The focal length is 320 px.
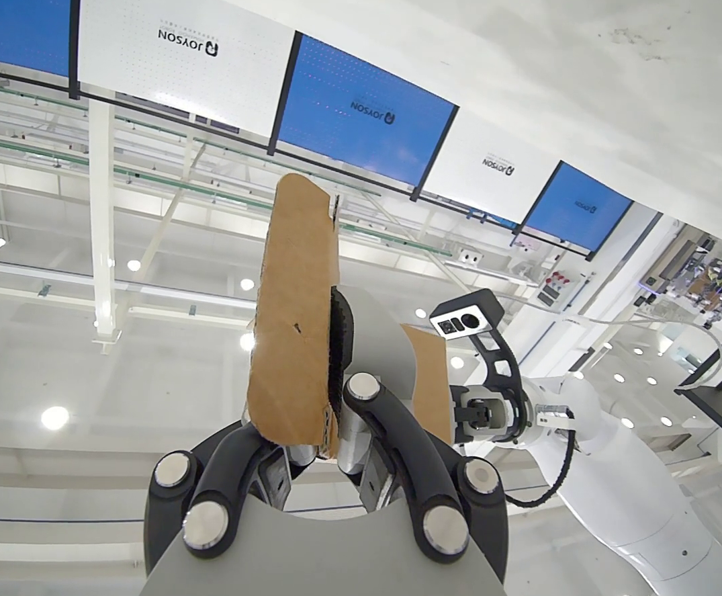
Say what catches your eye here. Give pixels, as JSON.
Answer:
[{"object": "carton", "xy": [295, 308]}]

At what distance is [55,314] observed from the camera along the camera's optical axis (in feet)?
10.969

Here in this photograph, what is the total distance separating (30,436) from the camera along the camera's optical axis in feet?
8.790

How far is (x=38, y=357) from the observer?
9.994ft

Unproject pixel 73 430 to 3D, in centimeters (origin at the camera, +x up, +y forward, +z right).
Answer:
(-127.1, 285.8, -277.5)

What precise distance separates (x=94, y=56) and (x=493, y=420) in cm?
279.6

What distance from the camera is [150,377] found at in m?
3.361

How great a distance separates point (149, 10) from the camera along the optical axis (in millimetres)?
1678

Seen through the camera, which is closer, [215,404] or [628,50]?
[628,50]

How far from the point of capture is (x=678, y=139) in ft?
0.666

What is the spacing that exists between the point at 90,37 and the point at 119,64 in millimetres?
204

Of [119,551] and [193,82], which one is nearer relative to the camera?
[193,82]

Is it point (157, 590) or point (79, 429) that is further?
point (79, 429)

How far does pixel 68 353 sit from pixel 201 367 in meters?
1.356

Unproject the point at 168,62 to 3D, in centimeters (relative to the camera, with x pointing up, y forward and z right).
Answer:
(144.5, 186.4, -118.3)

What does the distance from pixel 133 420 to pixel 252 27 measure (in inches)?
138.44

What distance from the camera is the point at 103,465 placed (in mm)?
2828

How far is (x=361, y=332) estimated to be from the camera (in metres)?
0.099
